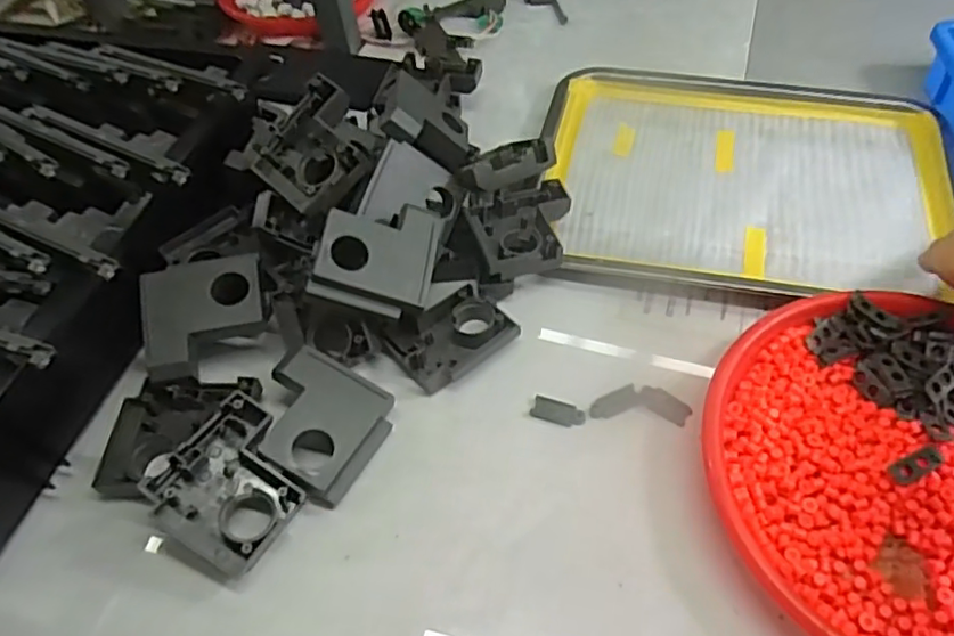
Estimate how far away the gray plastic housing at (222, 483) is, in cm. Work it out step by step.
Opposite edges: (152, 523), (272, 420)
Real size ≈ 9.3 cm
Apparent size = √((272 − 152)² + (523 − 420)²) = 158 px
Focal length ≈ 690 px
Depth = focal length × real size / apparent size = 690 × 9.3 / 158 = 40.6 cm
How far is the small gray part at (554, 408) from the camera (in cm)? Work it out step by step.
Opposite edges: (531, 404), (585, 421)
Real size ≈ 3.7 cm
Apparent size = √((585 − 531)² + (421 − 404)²) = 57 px
Depth = focal length × real size / apparent size = 690 × 3.7 / 57 = 44.8 cm
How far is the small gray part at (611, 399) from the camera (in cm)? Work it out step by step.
Opposite edges: (588, 415), (638, 392)
Real size ≈ 3.7 cm
Apparent size = √((638 − 588)² + (415 − 392)²) = 55 px
Depth = focal length × real size / apparent size = 690 × 3.7 / 55 = 46.4 cm
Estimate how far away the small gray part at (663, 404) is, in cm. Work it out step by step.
Opposite edges: (640, 390), (688, 418)
Real size ≈ 3.7 cm
Apparent size = √((688 − 640)² + (418 − 390)²) = 56 px
Depth = focal length × real size / apparent size = 690 × 3.7 / 56 = 45.6 cm
